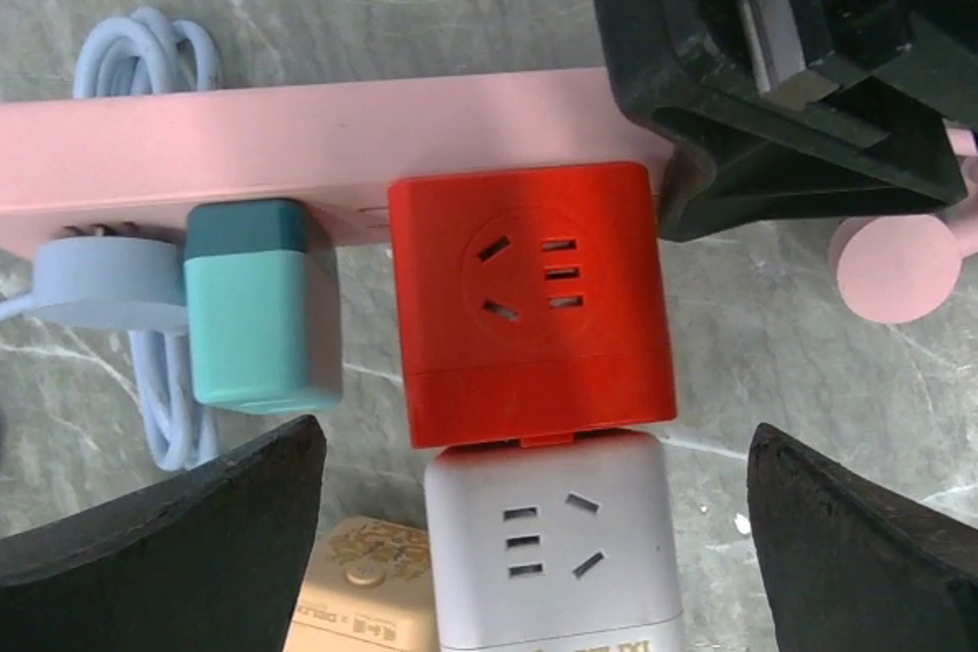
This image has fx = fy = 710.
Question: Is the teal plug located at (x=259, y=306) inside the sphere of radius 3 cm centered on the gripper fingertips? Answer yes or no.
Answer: no

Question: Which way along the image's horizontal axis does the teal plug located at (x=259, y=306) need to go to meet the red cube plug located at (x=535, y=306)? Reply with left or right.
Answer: right

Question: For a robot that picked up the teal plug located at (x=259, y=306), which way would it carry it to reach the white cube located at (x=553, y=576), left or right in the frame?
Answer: right

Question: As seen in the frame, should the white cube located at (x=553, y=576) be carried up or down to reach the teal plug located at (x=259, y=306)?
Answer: up

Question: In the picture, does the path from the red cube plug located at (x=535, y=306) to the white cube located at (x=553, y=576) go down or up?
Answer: down

